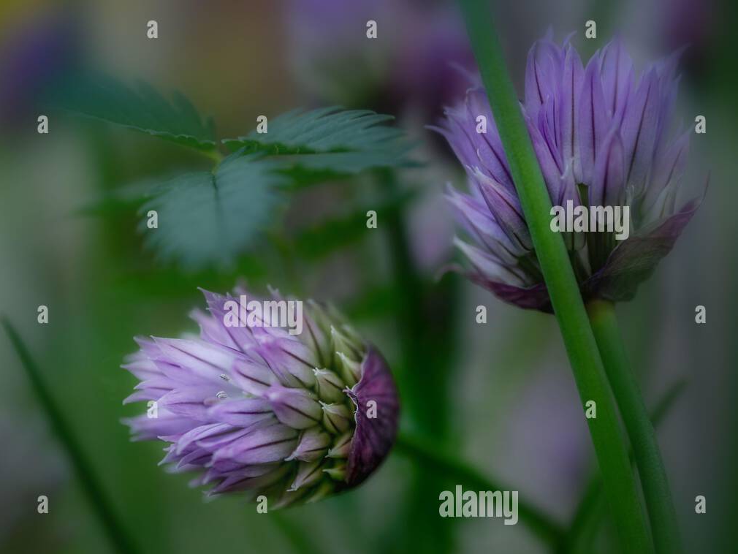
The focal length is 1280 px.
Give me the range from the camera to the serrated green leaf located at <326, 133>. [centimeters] Maybe 15.9 centimeters.
